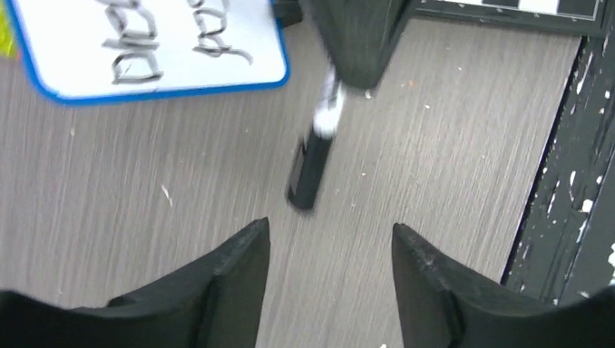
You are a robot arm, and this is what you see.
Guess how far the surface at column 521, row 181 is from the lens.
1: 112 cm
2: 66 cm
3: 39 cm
3
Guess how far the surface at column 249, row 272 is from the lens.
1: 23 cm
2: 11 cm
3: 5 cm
2
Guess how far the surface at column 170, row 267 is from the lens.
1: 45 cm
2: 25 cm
1
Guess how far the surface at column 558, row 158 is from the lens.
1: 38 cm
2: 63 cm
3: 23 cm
1
